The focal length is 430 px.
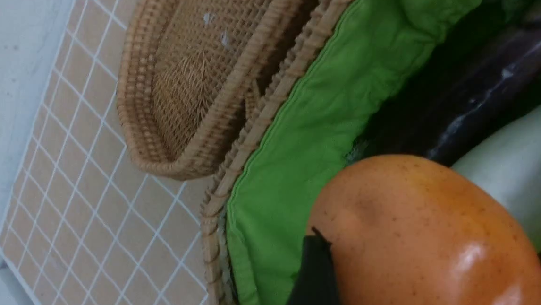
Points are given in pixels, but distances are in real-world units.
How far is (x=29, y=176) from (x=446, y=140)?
1.485 ft

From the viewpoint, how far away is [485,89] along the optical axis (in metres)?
0.207

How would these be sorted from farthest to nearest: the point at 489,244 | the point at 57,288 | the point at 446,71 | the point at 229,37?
the point at 57,288 → the point at 229,37 → the point at 446,71 → the point at 489,244

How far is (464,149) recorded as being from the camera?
0.214m

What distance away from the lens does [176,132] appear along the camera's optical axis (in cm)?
29.9

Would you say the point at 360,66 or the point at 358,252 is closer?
the point at 358,252

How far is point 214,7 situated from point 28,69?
0.231m

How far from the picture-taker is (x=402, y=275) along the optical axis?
0.319ft

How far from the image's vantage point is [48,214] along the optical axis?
0.468 metres

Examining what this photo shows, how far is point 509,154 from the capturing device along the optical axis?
0.600ft

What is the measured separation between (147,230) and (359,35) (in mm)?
281

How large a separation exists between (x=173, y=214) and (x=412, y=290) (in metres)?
0.289

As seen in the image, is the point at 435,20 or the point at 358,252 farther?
the point at 435,20

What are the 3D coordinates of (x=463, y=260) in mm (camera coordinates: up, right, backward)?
(-24, 43, -96)

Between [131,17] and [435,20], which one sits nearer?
[435,20]

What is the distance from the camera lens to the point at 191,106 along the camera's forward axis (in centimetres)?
30.5

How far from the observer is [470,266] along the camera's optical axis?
0.313 feet

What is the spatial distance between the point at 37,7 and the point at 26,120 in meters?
0.129

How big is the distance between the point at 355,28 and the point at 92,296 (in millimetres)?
404

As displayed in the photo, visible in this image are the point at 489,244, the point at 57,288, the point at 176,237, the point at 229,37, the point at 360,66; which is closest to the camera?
the point at 489,244

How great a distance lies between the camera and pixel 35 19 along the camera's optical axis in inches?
15.74

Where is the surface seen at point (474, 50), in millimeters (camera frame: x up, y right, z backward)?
(51, 102, -216)

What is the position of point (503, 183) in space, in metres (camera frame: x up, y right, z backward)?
(-0.013, 0.098, -0.179)
